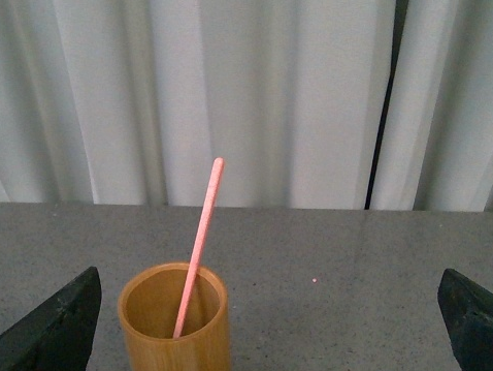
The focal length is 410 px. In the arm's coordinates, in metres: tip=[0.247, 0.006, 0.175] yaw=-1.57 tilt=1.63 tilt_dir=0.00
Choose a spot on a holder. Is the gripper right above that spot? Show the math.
Holder: pixel (174, 358)
Going straight down, the gripper lands: below the picture
Gap right in the picture ~ -0.048 m
Gap up in the picture ~ 0.114 m
Picture right, in the arm's axes = (cos(yaw), sin(yaw)) = (cos(-1.57), sin(-1.57)) = (0.001, -1.000)
Picture up, in the arm's axes = (-sin(yaw), cos(yaw)) = (1.000, 0.001)
Move = gap right * picture right + gap up * picture up = -0.048 * (0.001, -1.000) + 0.114 * (1.000, 0.001) = (0.114, 0.048) m
New position = tip + move = (0.247, 0.006) + (0.114, 0.048) = (0.361, 0.054) m
Distance to move = sqrt(0.114**2 + 0.048**2) = 0.124 m
Lined up (within 0.02 m)? 0.124 >= 0.02, so no
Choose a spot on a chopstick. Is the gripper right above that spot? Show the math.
Chopstick: pixel (199, 245)
Going straight down, the gripper lands: below the picture
Gap right in the picture ~ -0.034 m
Gap up in the picture ~ 0.189 m
Picture right, in the arm's axes = (cos(yaw), sin(yaw)) = (cos(-1.57), sin(-1.57)) = (0.001, -1.000)
Picture up, in the arm's axes = (-sin(yaw), cos(yaw)) = (1.000, 0.001)
Move = gap right * picture right + gap up * picture up = -0.034 * (0.001, -1.000) + 0.189 * (1.000, 0.001) = (0.189, 0.034) m
New position = tip + move = (0.247, 0.006) + (0.189, 0.034) = (0.436, 0.040) m
Distance to move = sqrt(0.189**2 + 0.034**2) = 0.192 m
Lined up (within 0.02 m)? 0.192 >= 0.02, so no
